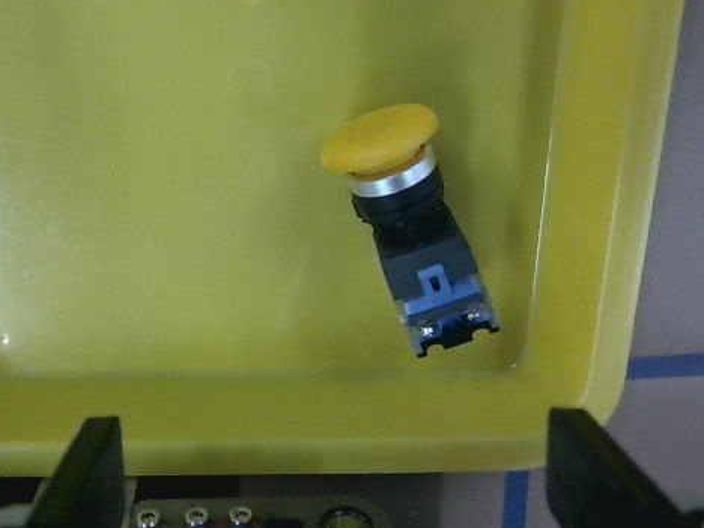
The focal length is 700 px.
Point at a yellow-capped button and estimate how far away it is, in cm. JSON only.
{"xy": [384, 139], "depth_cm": 21.2}
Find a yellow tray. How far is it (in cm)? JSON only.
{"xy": [116, 21], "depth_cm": 23.5}
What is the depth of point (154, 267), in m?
0.26
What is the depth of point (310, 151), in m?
0.25
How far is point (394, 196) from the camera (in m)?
0.22
